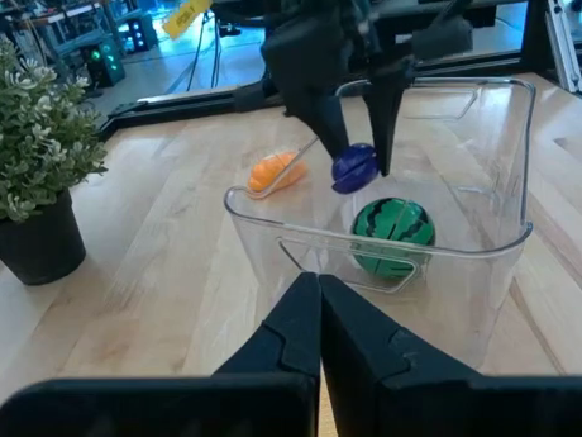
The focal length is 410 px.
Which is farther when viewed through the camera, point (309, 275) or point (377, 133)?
point (377, 133)

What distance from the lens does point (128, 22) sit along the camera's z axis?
448.7 cm

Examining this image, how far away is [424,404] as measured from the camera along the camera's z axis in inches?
1.78

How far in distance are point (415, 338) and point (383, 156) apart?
265mm

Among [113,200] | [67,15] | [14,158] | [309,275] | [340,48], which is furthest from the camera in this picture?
[67,15]

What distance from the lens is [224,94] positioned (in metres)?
0.78

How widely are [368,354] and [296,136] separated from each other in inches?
21.64

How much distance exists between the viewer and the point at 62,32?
3.99 meters

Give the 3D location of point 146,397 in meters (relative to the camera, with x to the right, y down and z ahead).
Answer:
(-0.013, 0.016, 0.035)

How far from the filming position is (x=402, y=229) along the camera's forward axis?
29.8cm

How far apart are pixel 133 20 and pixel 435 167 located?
4.96m

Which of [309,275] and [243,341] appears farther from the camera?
[243,341]

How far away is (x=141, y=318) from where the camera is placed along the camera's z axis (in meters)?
0.33

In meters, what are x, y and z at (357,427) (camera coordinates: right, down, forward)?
(0.012, 0.036, 0.071)

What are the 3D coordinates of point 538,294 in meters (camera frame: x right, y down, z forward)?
(0.176, 0.054, 0.292)

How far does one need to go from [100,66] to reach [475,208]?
15.507 feet

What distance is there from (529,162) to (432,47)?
0.25 meters

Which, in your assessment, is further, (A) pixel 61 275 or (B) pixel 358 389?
(A) pixel 61 275

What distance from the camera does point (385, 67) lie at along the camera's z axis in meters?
0.29

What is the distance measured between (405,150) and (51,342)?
1.398 feet

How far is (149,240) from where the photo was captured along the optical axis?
16.87 inches

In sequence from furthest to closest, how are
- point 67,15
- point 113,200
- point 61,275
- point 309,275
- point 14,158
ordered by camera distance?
point 67,15, point 113,200, point 61,275, point 14,158, point 309,275

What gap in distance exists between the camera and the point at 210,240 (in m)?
0.41
